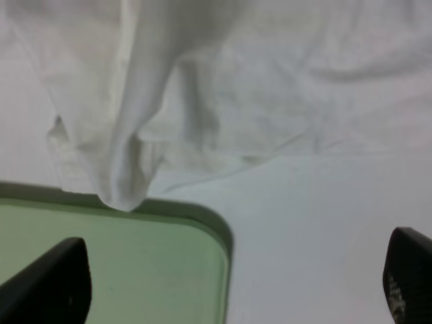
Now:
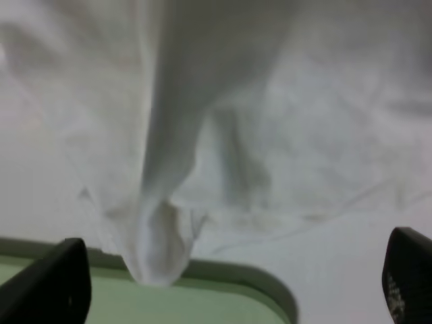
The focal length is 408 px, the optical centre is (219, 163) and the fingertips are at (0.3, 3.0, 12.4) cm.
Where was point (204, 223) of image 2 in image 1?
[160, 164]
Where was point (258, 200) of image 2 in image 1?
[208, 140]
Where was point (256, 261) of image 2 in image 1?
[200, 200]
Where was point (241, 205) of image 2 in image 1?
[197, 143]
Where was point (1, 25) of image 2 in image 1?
out of view
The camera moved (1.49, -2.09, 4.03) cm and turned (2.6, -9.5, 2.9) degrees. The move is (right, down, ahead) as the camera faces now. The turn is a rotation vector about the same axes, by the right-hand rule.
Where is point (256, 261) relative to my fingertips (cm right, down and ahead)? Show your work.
Match in image 1: (200, 200)
Lens distortion: small
With the camera's turn undone = (200, 200) rotated by (-2.6, 9.5, -2.9) degrees = (270, 218)
Parallax in y = 218 - 261 = -43 px
Pixels from centre = 218 - 163 = 55 px
Depth = (focal length × move down - pixels from centre × move ahead) / parallax = (408 × (-2.09) - 55 × 4.03) / (-43) = (-852.72 - 221.65) / (-43) = -1074.37 / (-43) = 25.0 cm
Right of the camera = (x - centre x) × depth / focal length = (256 - 219) × 25.0 / 408 = 2.3 cm
Down from the camera = (y - centre y) × depth / focal length = (261 - 163) × 25.0 / 408 = 6.0 cm
Offset = (right, down, depth) - fingertips = (2.3, 6.0, 25.0) - (0.3, 3.0, 12.4) = (2.0, 3.0, 12.6) cm
Would closing now pinch that exact spot? no
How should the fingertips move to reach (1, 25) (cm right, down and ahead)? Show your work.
Match in image 1: out of view, so can't triangulate
Depth by eye ≈ 18.5 cm
Right of the camera = (x - centre x) × depth / focal length = (1 - 219) × 18.5 / 408 = -9.9 cm
Down from the camera = (y - centre y) × depth / focal length = (25 - 163) × 18.5 / 408 = -6.3 cm
Offset = (right, down, depth) - fingertips = (-9.9, -6.3, 18.5) - (0.3, 3.0, 12.4) = (-10.2, -9.3, 6.1) cm
Would closing now pinch that exact spot? no
